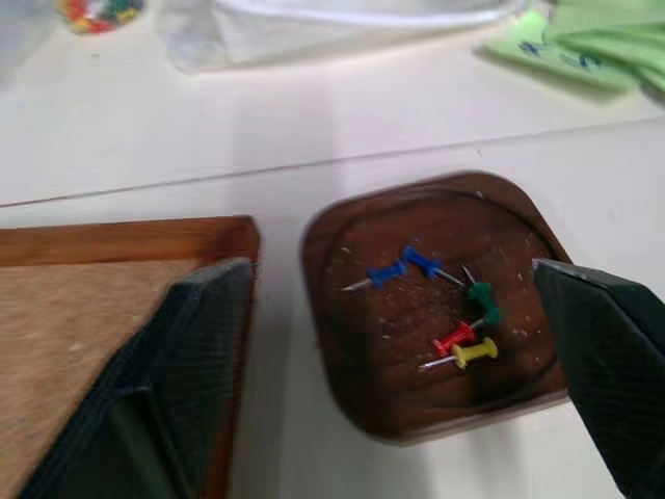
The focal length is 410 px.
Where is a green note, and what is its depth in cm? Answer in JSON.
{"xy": [523, 46], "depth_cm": 25.0}
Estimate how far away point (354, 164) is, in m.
0.215
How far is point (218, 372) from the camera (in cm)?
7.8
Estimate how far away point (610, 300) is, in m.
0.072
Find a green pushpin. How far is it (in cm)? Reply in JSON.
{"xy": [479, 291], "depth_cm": 15.8}
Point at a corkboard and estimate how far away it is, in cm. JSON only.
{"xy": [379, 397], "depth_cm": 14.1}
